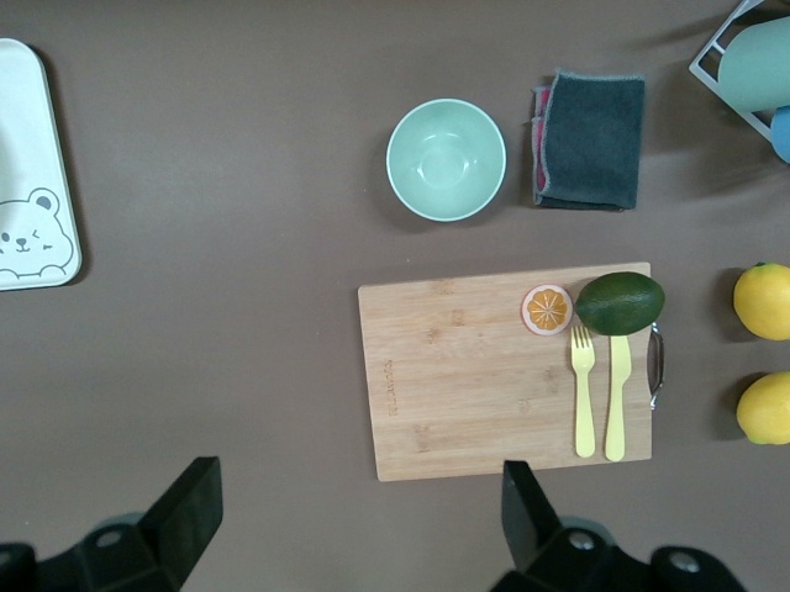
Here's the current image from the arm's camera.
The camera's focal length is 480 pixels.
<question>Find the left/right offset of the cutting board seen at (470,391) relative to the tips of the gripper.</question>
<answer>right: 0.099 m</answer>
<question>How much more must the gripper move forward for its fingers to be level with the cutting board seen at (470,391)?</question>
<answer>0.384 m</answer>
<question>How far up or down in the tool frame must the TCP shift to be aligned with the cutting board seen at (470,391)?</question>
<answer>down: 0.095 m</answer>
